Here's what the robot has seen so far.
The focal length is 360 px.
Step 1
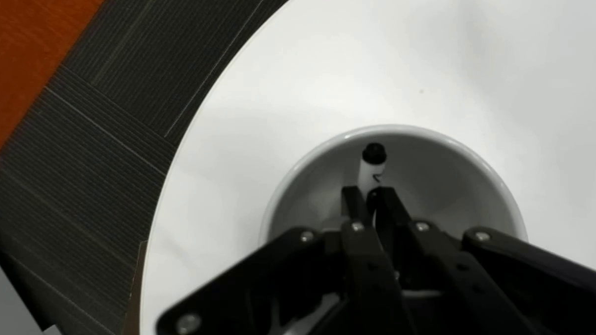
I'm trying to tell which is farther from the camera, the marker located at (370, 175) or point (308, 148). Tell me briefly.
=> It would be point (308, 148).
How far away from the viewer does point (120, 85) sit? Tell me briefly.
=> Around 988 mm.
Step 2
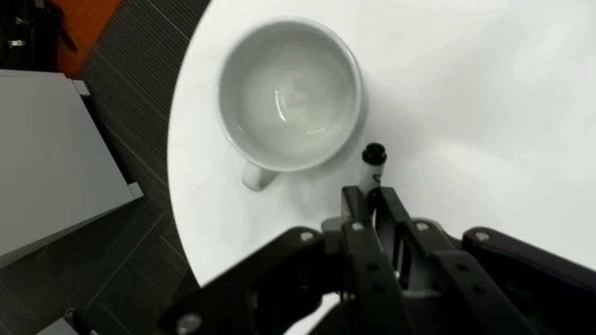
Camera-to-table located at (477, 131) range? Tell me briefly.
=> It's roughly 327 mm from the lens.
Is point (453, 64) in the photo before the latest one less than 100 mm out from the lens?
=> nope
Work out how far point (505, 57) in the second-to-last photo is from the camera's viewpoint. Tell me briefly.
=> That's 242 mm.
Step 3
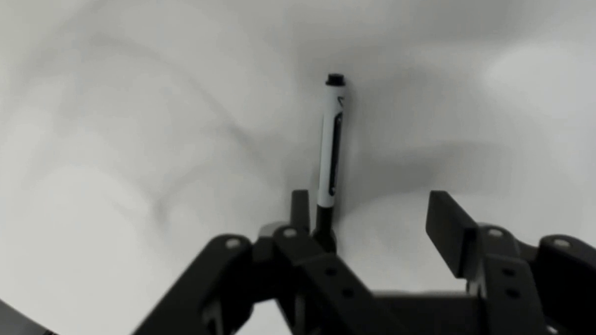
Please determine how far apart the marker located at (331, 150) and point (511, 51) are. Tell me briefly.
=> It comes to 94 mm.
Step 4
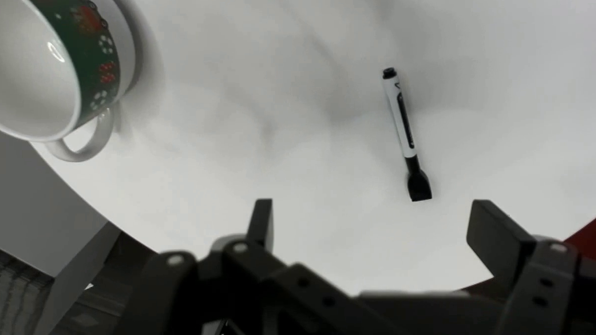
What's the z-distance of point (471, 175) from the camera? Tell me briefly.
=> Somewhere near 294 mm.
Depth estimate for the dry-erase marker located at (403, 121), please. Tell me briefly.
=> Depth: 274 mm.
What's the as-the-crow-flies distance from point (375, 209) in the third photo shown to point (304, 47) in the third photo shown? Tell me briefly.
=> Approximately 96 mm.
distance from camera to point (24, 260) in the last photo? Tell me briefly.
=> It's roughly 922 mm from the lens.
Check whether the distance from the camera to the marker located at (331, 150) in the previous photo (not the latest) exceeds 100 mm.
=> yep
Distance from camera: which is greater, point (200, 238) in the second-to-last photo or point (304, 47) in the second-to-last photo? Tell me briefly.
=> Point (200, 238) in the second-to-last photo is further away.
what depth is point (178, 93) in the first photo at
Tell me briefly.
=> Point (178, 93) in the first photo sits about 979 mm away.
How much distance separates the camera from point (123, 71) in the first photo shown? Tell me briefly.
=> I'd say 988 mm.
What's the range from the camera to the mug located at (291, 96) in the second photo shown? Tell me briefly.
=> Its depth is about 350 mm.
